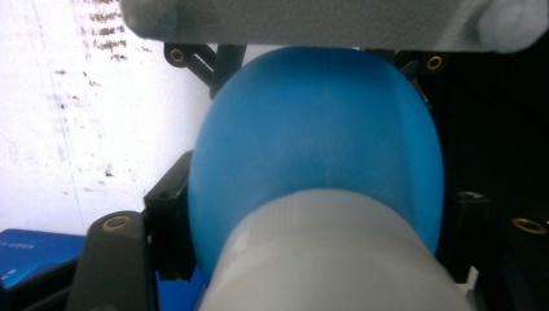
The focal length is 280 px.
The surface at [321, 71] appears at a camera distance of 3 inches.
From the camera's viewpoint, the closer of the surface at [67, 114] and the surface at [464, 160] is the surface at [67, 114].
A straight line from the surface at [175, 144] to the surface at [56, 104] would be 5 inches long.
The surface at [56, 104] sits 10 inches from the camera.
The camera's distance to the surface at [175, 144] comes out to 11 inches.
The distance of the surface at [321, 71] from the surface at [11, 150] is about 14 inches.
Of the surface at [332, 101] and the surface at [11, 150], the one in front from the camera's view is the surface at [332, 101].
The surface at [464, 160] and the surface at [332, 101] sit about 15 inches from each other.
